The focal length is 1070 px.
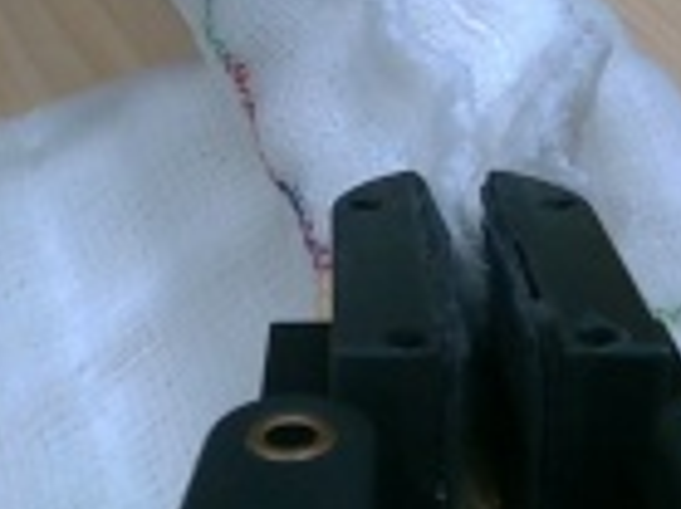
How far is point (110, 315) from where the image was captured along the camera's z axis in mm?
183

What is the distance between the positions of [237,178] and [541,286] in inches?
4.60

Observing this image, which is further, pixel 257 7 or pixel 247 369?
pixel 247 369

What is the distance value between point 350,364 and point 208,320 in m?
0.107

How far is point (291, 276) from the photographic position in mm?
182

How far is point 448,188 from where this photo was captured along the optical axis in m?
0.101

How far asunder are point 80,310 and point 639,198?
0.323 ft

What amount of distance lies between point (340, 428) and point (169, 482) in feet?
0.338

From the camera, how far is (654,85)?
20.1 cm

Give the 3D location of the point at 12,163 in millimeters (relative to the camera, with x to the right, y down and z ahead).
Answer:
(-61, -17, 199)

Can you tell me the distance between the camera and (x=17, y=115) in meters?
0.205

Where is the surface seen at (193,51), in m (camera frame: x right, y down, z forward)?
(-0.030, -0.041, 0.214)

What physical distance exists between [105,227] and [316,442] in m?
0.130

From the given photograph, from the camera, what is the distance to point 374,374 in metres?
0.075

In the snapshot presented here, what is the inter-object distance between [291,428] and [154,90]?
0.479ft

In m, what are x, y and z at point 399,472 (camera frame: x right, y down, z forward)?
(0.004, 0.015, 0.076)

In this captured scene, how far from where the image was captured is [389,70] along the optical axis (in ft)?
0.360

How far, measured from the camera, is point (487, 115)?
106 mm

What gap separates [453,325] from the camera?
89 mm
